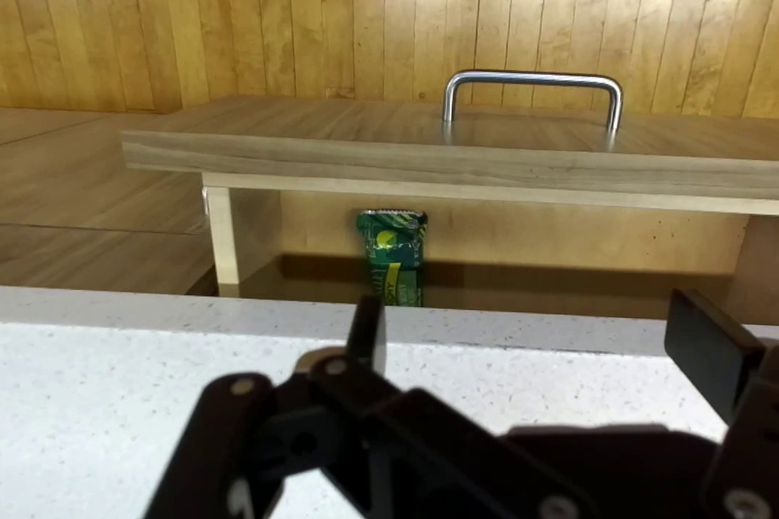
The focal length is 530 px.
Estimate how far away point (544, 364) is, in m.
0.25
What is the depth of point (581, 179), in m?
0.27
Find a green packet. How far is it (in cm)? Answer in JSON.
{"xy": [392, 228], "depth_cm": 37.6}
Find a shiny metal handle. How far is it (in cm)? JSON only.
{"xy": [469, 76], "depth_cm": 34.4}
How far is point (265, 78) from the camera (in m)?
1.03
